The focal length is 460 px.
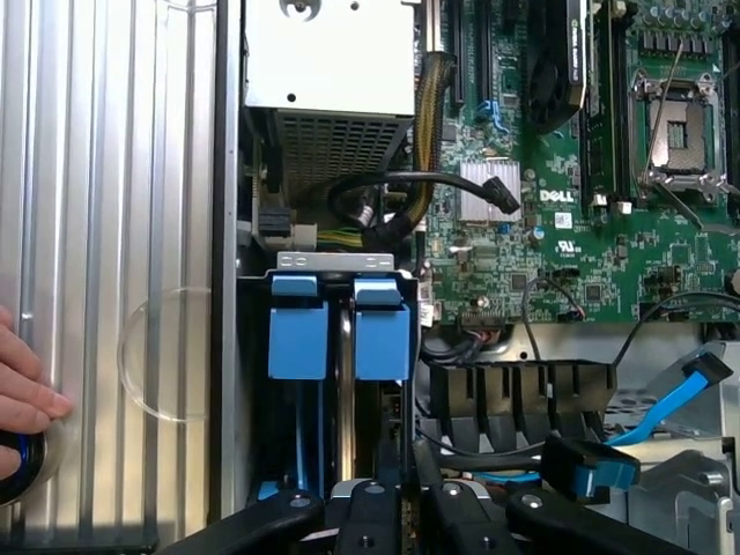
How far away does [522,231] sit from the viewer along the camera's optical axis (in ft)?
1.072

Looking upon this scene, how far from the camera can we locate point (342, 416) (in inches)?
6.68

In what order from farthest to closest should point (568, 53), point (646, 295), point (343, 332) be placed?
point (646, 295) > point (568, 53) > point (343, 332)

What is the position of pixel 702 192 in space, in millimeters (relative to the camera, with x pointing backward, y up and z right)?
(-344, 69, 255)

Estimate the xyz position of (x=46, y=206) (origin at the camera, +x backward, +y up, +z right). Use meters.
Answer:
(-0.308, 0.052, -0.221)

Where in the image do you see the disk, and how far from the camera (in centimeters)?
(384, 330), 16.6 centimeters

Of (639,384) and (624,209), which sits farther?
(639,384)

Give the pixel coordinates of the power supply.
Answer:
(330, 58)

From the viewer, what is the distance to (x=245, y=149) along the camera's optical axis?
0.563 ft

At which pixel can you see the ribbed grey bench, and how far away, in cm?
[116, 174], 31.5 cm

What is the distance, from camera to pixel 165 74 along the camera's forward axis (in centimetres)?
32.3

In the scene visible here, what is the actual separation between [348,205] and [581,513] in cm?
24.0

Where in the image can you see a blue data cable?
(682, 399)

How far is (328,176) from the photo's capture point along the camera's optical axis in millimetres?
244

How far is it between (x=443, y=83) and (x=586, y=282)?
7.26 inches

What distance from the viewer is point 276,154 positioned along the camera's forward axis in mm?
197

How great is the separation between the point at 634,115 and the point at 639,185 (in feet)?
0.178

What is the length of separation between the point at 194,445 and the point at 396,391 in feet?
0.668

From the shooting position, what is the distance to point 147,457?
0.308 metres

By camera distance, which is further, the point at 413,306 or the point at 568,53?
the point at 568,53

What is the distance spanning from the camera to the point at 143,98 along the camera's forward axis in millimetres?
320
